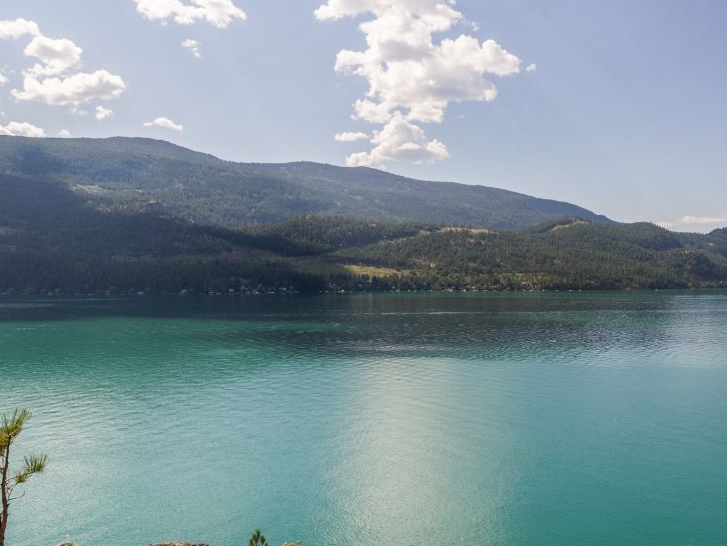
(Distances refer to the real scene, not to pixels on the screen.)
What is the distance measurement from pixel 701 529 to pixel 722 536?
2.99ft

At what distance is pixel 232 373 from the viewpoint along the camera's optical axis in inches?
2590

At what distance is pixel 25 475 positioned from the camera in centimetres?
1158

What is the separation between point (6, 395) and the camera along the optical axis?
5429 cm

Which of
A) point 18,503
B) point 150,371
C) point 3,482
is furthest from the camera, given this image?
point 150,371

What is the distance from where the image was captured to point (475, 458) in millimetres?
35257

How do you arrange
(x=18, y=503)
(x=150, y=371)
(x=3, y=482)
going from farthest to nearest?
1. (x=150, y=371)
2. (x=18, y=503)
3. (x=3, y=482)

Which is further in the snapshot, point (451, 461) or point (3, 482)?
point (451, 461)

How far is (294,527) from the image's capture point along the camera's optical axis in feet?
87.3

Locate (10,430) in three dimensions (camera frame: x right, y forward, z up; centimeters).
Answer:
(-688, 1111, -311)

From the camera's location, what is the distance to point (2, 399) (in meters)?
52.7

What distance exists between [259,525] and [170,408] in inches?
1025

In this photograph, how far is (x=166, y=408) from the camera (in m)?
49.9

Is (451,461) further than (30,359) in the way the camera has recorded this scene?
No

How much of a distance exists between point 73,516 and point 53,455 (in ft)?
36.3

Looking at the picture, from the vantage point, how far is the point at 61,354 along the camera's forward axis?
7985 cm

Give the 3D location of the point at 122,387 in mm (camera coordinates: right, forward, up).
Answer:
(-25114, 58560, -12169)

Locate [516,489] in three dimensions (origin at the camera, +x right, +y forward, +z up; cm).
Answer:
(895, 2981, -1242)

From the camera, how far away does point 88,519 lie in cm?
2817

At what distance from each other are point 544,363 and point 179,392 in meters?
44.7

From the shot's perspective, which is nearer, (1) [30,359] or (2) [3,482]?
(2) [3,482]

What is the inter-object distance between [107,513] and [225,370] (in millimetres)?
39073

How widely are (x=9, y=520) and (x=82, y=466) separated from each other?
6604mm
